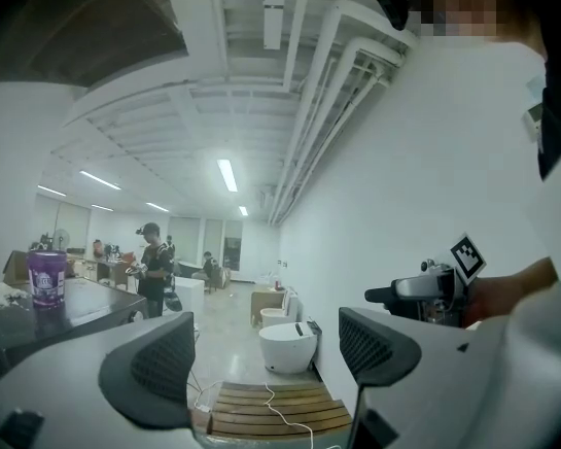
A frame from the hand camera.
| the spot at pixel <277, 173> distance from the spot at pixel <231, 351> (m) | 3.0 |
| Distance (the spot at pixel <210, 161>, the spot at pixel <253, 159>) (m) | 0.7 |
| the spot at pixel <277, 173> distance to camera (m) | 2.9 |
| range to the spot at pixel <253, 159> (m) | 2.4 |
